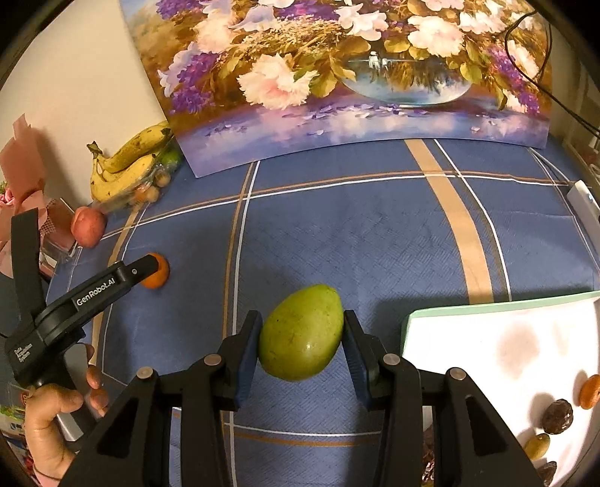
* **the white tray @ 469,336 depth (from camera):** 12.8 cm
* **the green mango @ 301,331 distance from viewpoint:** 9.5 cm
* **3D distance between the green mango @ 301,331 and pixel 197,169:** 29.0 cm
